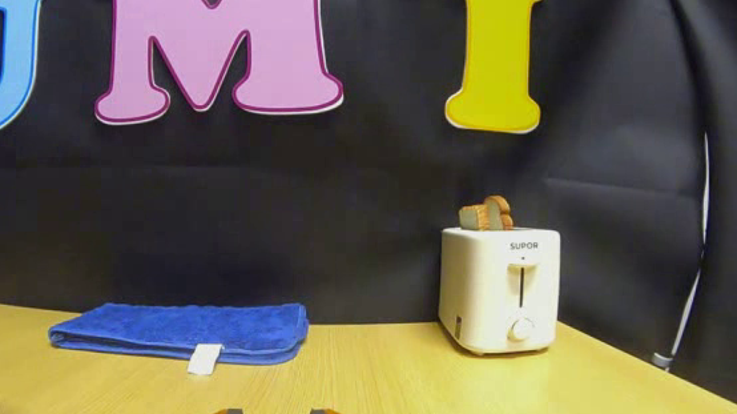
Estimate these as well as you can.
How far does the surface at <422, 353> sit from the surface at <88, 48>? The distance is about 29 in.
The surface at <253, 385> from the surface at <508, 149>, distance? I get 21 in.
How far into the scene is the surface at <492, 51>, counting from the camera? Approximately 24 in.
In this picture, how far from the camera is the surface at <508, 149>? Roughly 25 in.
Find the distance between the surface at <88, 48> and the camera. Approximately 22 in.
